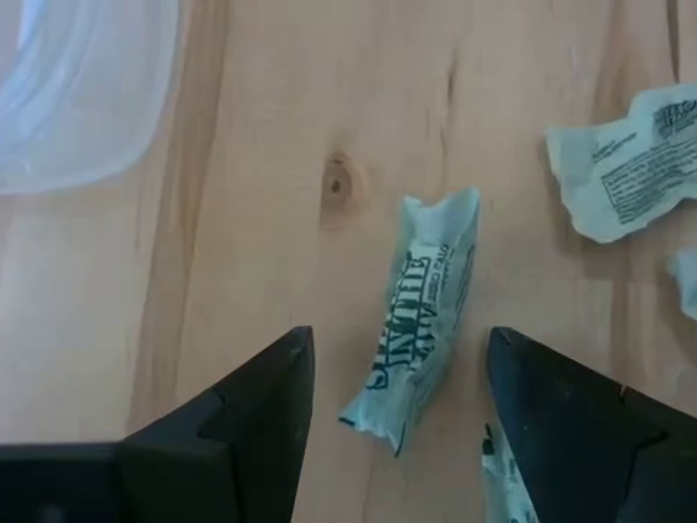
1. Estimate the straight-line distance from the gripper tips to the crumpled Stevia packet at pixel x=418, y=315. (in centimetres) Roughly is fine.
About 1 centimetre.
